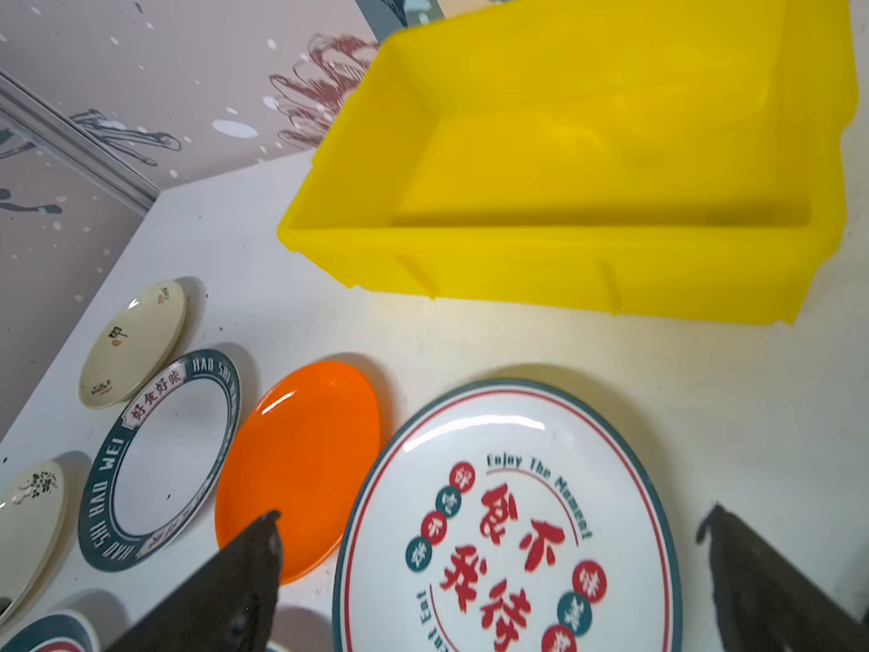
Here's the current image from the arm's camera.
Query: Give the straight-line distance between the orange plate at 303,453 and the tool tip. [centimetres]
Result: Roughly 30.4 cm.
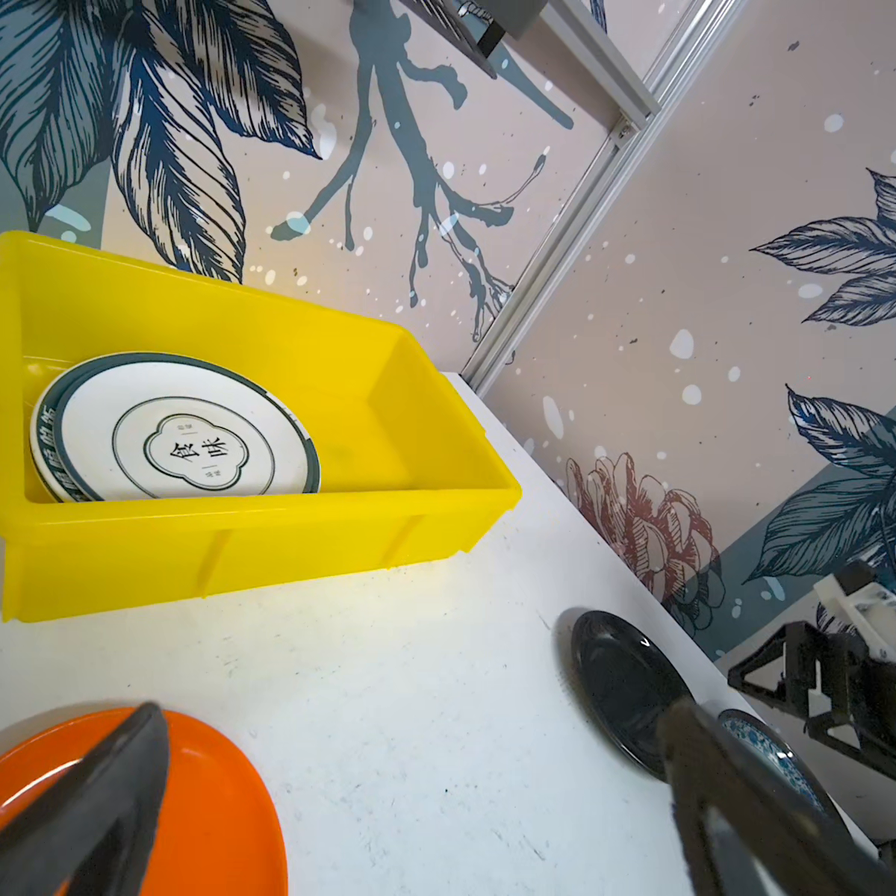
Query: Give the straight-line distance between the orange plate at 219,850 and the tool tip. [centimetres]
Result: Roughly 21.9 cm.
